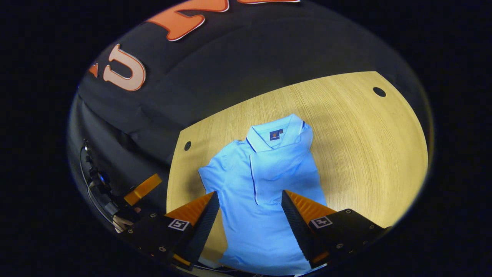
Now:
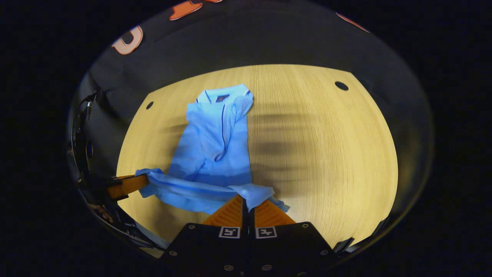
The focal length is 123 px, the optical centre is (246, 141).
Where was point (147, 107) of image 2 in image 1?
[185, 148]
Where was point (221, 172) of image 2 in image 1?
hidden
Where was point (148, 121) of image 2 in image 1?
[192, 164]
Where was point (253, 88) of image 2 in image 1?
[303, 114]
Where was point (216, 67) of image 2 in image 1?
[251, 94]
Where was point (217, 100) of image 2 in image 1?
[272, 138]
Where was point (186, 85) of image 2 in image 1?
[223, 119]
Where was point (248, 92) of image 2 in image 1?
[304, 123]
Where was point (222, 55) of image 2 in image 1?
[254, 80]
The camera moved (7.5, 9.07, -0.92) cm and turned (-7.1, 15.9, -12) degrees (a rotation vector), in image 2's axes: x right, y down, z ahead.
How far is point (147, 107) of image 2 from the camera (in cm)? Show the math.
Same point in image 1: (185, 148)
Lens distortion: too large to triangulate
Depth ≈ 47.8 cm
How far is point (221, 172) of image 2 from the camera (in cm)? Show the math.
Same point in image 1: hidden, so can't triangulate
Depth ≈ 24.1 cm
